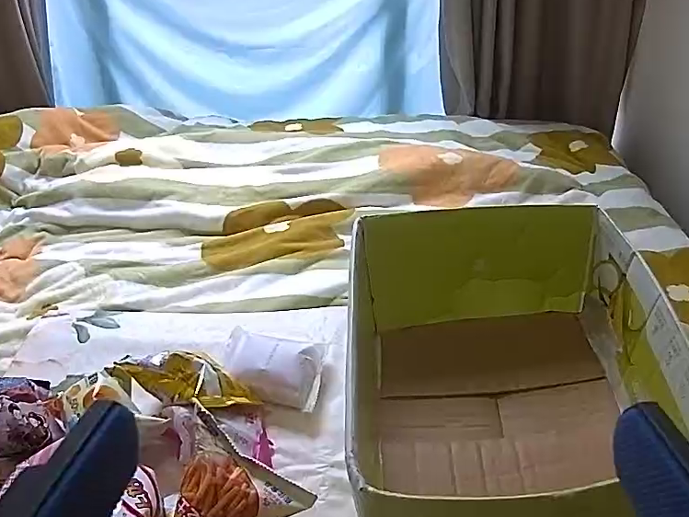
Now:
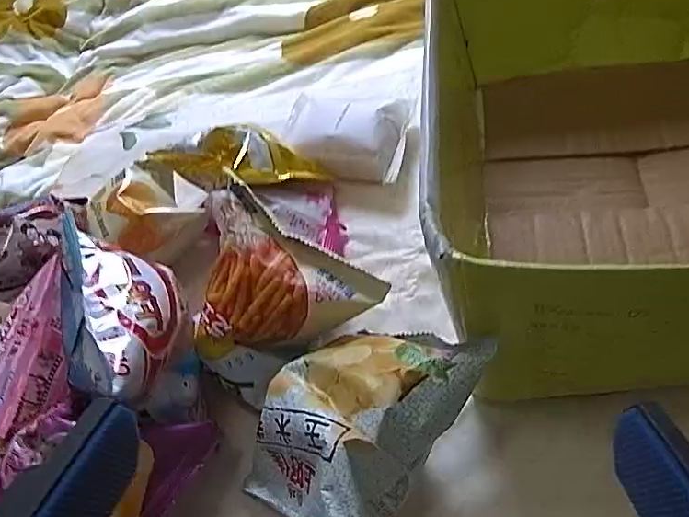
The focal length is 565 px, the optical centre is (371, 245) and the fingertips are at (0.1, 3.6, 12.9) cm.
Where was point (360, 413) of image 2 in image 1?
out of view
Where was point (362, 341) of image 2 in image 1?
out of view
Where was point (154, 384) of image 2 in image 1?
out of view
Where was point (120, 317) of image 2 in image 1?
[126, 506]
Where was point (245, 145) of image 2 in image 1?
[201, 375]
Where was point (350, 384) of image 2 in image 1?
out of view
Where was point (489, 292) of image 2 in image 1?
[386, 509]
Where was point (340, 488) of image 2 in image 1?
out of view
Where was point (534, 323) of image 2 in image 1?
out of view
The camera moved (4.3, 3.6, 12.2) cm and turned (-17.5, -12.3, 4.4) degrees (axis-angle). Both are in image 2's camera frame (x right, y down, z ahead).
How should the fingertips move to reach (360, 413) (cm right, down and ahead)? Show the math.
Match in image 1: out of view, so can't triangulate
Depth ≈ 22.1 cm
Right of the camera ≈ -0.4 cm
Down from the camera ≈ 6.8 cm
From the fingertips = (right, down, depth) − fingertips = (-0.4, 6.8, 22.1) − (0.1, 3.6, 12.9) = (-0.5, 3.2, 9.2) cm
Between the fingers? no
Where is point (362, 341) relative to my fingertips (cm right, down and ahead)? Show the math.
Match in image 1: out of view, so can't triangulate
Depth ≈ 25.3 cm
Right of the camera = (x − centre x) × depth / focal length = (362 − 371) × 25.3 / 565 = -0.4 cm
Down from the camera = (y − centre y) × depth / focal length = (341 − 245) × 25.3 / 565 = 4.3 cm
From the fingertips = (right, down, depth) − fingertips = (-0.4, 4.3, 25.3) − (0.1, 3.6, 12.9) = (-0.5, 0.7, 12.4) cm
Between the fingers? no
